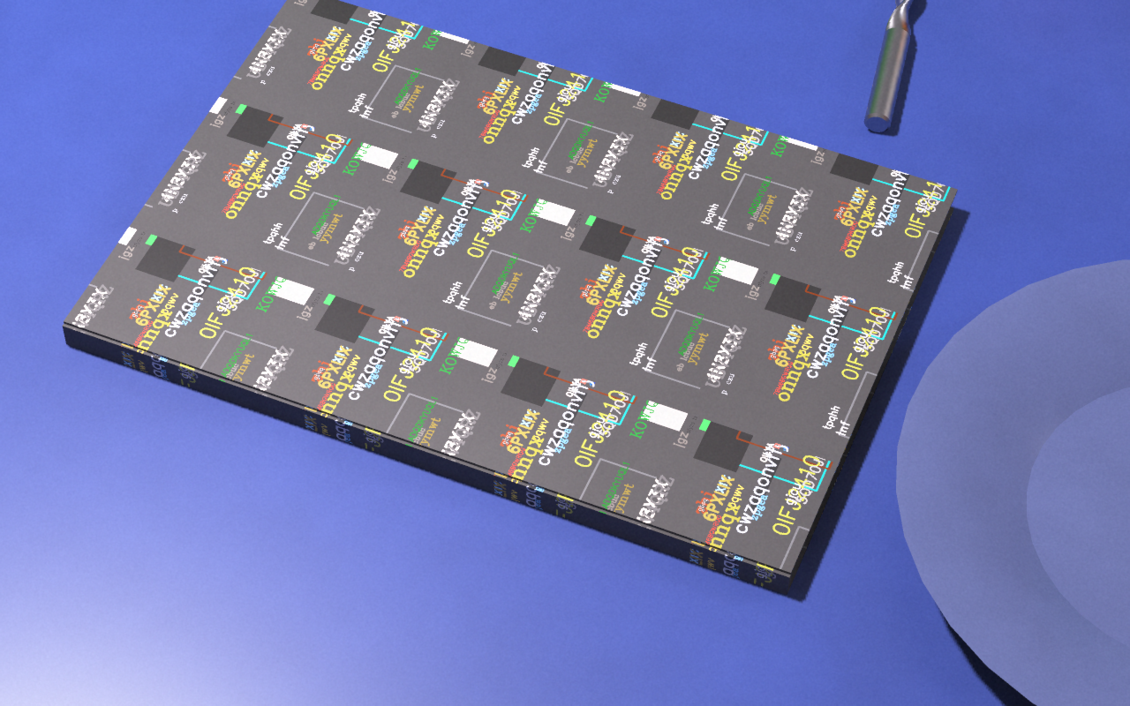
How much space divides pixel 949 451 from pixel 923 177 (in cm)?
12.1

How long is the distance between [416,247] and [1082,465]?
212 millimetres

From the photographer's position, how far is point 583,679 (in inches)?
28.51

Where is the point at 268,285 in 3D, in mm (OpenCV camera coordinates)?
(-90, -21, 798)

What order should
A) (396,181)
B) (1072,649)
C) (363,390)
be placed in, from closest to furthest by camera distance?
(1072,649)
(363,390)
(396,181)

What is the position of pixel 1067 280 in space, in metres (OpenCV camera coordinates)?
(0.152, -0.022, 0.795)

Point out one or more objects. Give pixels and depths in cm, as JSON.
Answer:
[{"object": "book", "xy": [526, 282], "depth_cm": 80.0}]

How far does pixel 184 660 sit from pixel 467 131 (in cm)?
20.7

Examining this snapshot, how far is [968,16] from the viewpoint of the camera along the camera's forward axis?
890 millimetres

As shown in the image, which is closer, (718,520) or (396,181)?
(718,520)

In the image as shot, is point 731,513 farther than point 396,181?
No

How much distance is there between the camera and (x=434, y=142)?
83.6 cm

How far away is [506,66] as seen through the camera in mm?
858

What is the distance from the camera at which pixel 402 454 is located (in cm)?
76.7

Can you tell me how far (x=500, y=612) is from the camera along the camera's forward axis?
0.738 meters

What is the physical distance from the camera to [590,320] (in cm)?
79.1

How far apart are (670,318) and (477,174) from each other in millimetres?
83

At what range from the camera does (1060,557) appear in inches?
29.34
